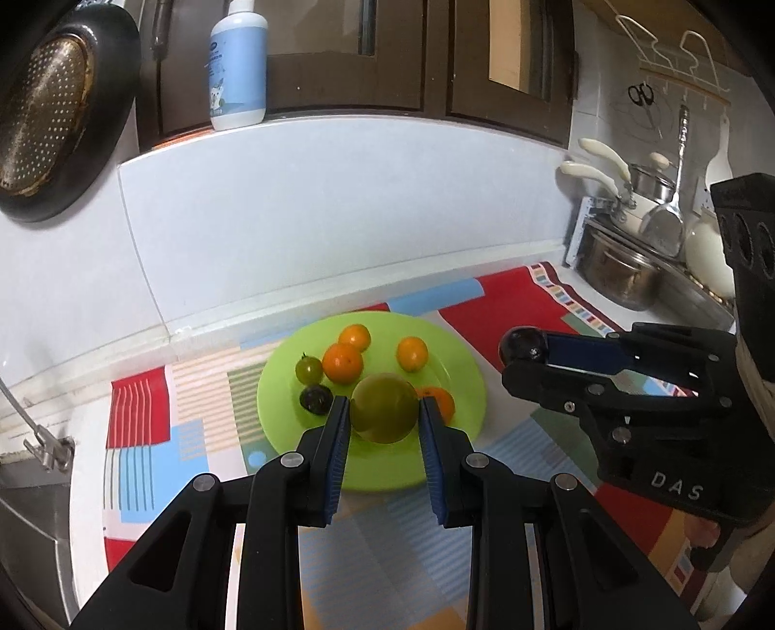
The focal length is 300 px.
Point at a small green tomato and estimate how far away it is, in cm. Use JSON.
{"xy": [309, 370], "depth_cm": 27.4}
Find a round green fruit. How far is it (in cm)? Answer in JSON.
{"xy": [384, 408], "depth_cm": 10.8}
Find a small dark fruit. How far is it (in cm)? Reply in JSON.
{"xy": [315, 399], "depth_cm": 24.7}
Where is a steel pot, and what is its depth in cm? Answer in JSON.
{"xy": [618, 279], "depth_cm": 42.5}
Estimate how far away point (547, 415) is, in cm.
26.6
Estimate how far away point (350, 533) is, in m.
0.18
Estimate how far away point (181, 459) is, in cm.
20.9
